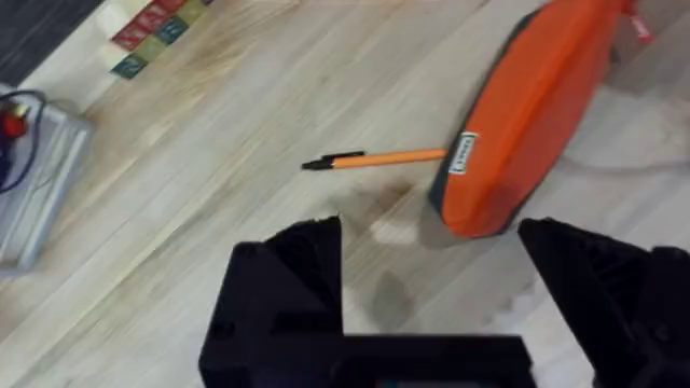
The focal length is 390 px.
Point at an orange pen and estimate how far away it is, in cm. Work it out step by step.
Pixel: (377, 160)
Edges: (302, 164), (446, 151)
Apparent size = sqrt((446 - 302)**2 + (164 - 151)**2) = 145 px
Physical size ~ 14.3 cm
Distance = focal length * physical size / apparent size = 390 * 14.3 / 145 = 38.5 cm
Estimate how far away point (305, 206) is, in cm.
40.1
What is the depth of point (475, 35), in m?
0.387
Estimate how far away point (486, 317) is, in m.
0.365
